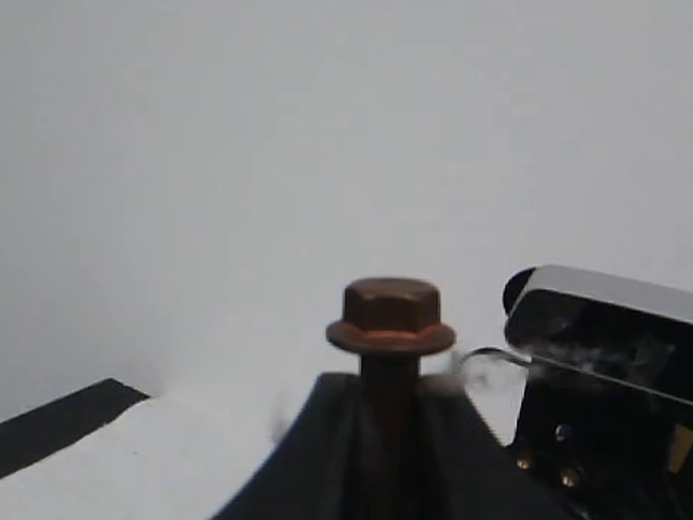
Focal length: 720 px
<question>In this picture, how far from the camera is the surface at [470, 456]?</question>
<answer>90 millimetres.</answer>
<question>How far would I have to move to get from the surface at [598, 450] to the surface at [331, 90] in a straight line?</question>
<answer>364 millimetres.</answer>
<question>Now determine: the surface at [331, 90] or the surface at [350, 444], which is farther from the camera?</question>
<answer>The surface at [331, 90].</answer>
<question>In this picture, how far from the camera is the surface at [598, 450]?</question>
<answer>198 millimetres.</answer>
